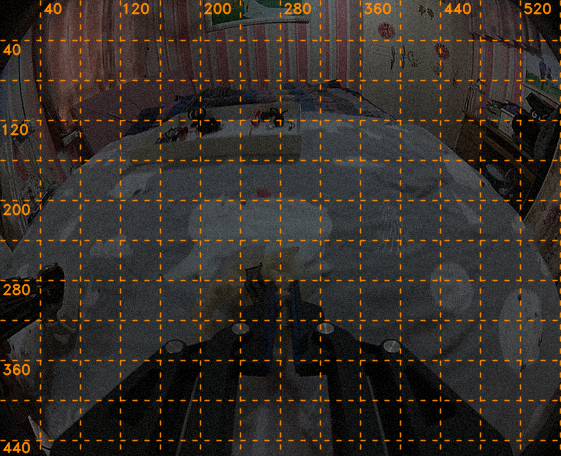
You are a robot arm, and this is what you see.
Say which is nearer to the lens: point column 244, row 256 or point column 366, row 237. point column 244, row 256
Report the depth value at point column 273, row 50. 2099mm
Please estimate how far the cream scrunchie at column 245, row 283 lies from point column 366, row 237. 125mm
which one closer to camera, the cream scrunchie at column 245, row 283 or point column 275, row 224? the cream scrunchie at column 245, row 283
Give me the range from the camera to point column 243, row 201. 238mm
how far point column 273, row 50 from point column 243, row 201 2971mm
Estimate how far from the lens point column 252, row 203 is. 236mm
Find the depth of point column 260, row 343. 71mm
